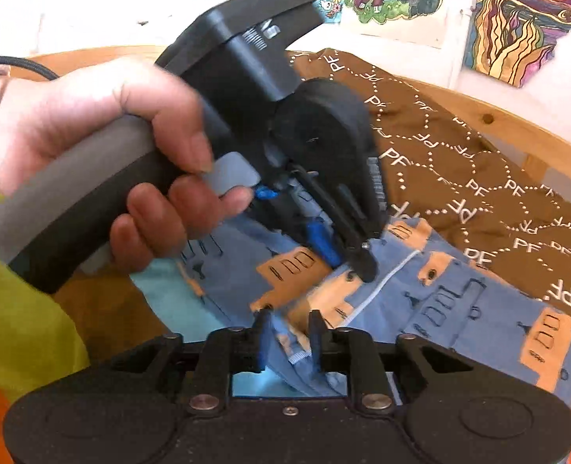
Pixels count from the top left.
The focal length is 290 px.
Roughly how far is the bedspread seen at (483, 171) from the pants seen at (463, 301) in the actual scene?
a. 2270mm b. 276mm c. 1125mm d. 558mm
=> b
Give me the depth of pixel (430, 104).
a. 413mm b. 110mm c. 803mm d. 213mm
=> a
Pixel (403, 349) is how far from the camera?
a. 82mm b. 313mm c. 160mm d. 612mm
=> a
Does the pants seen at (463, 301) lie farther from the camera than the bedspread seen at (483, 171)?
a. Yes b. No
=> b
Depth estimate for pixel (294, 46), please.
a. 718mm b. 336mm c. 491mm
=> a
Is it more than 80mm from the camera to pixel (230, 432)?
a. No b. Yes
=> a
